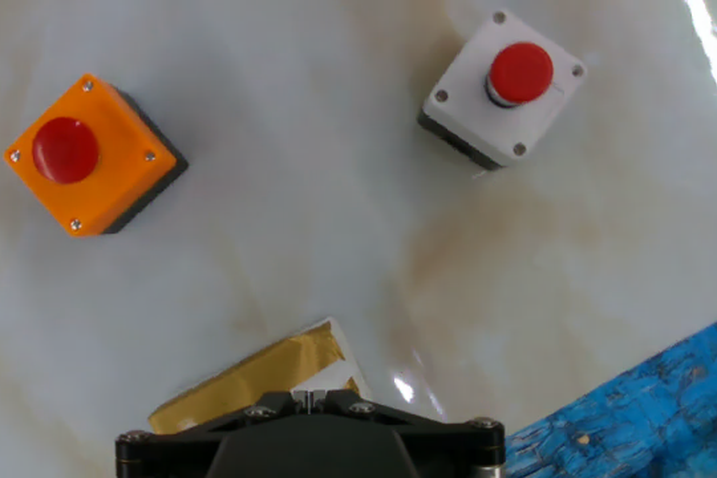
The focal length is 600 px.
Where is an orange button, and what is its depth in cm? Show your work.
Position in the image: (90, 152)
Endpoints: (65, 117), (65, 183)
Span in pixels = 183 − 117 = 66 px
True span ≈ 4.0 cm
Depth = focal length × true span / span in pixels = 600 × 4.0 / 66 = 36.4 cm
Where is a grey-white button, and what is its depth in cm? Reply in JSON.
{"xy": [505, 90], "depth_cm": 34.2}
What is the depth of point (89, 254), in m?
0.453
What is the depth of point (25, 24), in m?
0.450
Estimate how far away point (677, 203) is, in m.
0.433
